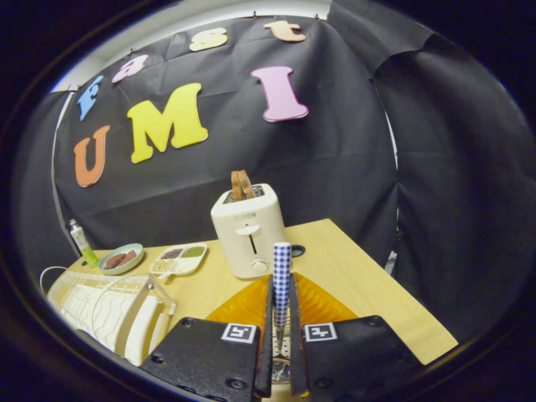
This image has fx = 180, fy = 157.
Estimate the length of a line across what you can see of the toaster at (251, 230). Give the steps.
Real size ≈ 11.5 cm
Opposite edges: (219, 239), (283, 223)
Apparent size = √((283 - 219)² + (239 - 223)²) = 66 px
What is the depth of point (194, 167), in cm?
56.7
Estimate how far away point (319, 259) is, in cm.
36.8
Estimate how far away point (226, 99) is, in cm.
52.5
